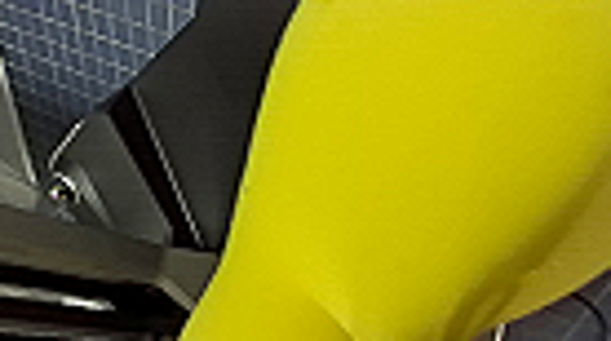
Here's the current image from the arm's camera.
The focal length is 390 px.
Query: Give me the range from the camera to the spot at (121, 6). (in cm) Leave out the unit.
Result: 77.1
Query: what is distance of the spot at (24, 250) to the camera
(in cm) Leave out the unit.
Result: 25.6
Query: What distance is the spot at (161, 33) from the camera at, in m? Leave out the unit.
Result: 0.753
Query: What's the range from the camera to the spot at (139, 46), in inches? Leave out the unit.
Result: 31.3
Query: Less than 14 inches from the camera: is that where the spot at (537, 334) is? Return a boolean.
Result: False
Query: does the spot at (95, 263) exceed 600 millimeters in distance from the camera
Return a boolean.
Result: False
